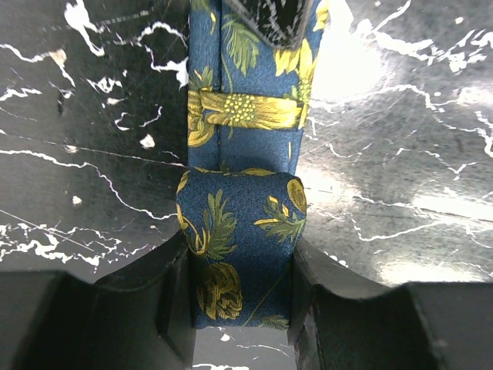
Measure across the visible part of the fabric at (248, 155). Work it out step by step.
Real size ≈ 10.8 cm
Edges: (237, 325), (257, 36)
Size in pixels = √((257 − 237)² + (325 − 36)²) = 290 px
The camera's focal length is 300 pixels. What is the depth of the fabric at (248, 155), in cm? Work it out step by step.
Depth = focal length × real size / size in pixels = 300 × 10.8 / 290 = 11.2 cm
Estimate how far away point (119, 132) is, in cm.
14.0
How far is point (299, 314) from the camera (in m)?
0.088
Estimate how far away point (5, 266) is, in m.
0.162
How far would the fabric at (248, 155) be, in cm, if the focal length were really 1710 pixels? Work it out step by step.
Depth = focal length × real size / size in pixels = 1710 × 10.8 / 290 = 63.7 cm
